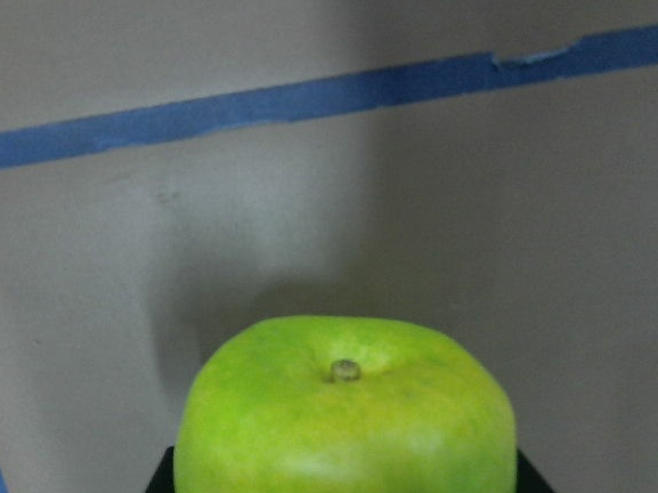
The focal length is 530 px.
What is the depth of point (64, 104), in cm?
14.7
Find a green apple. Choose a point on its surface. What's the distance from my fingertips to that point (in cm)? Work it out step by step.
Where the fingertips would meet: pixel (337, 460), depth ≈ 16.0 cm
Green apple: pixel (332, 428), depth ≈ 11.3 cm
Ahead = object depth − fingertip depth = 11.3 − 16.0 = -4.7 cm
Right of the fingertips ≈ -0.5 cm
Down from the fingertips ≈ -2.4 cm
Straight-line distance = √(ahead² + right² + down²) = √((-4.7)² + (-0.5)² + (-2.4)²) = 5.3 cm
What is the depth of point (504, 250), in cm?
15.5
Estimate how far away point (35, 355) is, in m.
0.17
